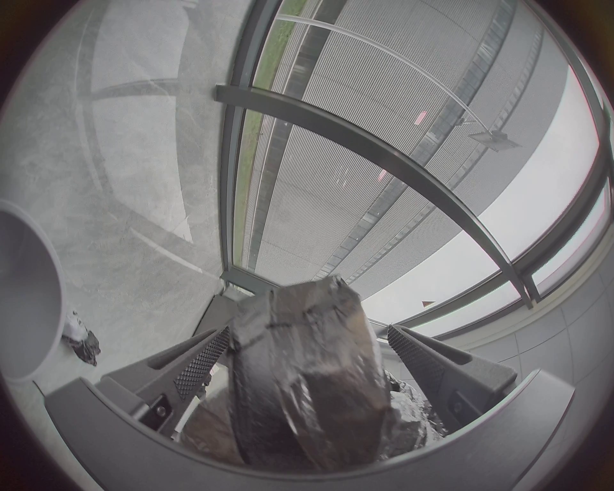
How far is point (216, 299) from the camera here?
143.2 cm

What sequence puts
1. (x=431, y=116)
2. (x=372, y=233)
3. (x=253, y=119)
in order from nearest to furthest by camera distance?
1. (x=431, y=116)
2. (x=253, y=119)
3. (x=372, y=233)

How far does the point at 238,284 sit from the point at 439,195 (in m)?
1.522

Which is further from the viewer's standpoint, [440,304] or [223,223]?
[440,304]

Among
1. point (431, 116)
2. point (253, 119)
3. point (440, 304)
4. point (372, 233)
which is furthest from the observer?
point (440, 304)

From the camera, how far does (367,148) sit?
0.452 meters

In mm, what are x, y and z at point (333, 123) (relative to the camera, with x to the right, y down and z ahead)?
(78, -364, 419)

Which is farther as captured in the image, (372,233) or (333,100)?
(372,233)

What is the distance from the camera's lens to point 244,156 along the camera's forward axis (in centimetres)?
68.7

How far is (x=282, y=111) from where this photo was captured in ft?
1.366

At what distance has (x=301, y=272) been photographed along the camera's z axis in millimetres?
1266

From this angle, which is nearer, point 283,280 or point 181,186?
point 181,186

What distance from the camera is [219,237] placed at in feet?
3.330

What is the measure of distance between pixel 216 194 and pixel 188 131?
388mm

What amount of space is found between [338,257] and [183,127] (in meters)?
1.003

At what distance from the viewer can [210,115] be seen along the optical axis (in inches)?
17.28

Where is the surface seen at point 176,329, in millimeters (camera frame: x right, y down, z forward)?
(-862, 547, 848)

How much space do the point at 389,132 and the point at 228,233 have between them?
1.025m

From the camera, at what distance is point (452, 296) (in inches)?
44.64

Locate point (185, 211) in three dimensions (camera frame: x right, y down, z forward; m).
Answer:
(-0.496, -0.143, 0.577)

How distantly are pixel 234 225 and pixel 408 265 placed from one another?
117.0cm

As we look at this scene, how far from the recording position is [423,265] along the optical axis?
0.956m

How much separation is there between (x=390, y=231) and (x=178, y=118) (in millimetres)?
998
